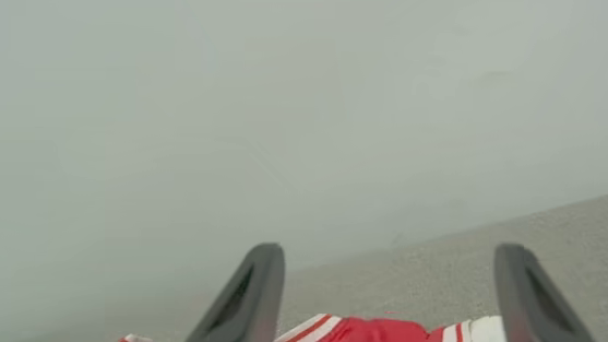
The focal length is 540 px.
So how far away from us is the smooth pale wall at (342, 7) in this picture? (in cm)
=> 52.3 centimetres
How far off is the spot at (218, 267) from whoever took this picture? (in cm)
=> 63.3 centimetres
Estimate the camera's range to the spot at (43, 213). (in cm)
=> 62.8 centimetres
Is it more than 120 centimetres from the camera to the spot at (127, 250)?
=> nope
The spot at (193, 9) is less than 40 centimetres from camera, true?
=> nope
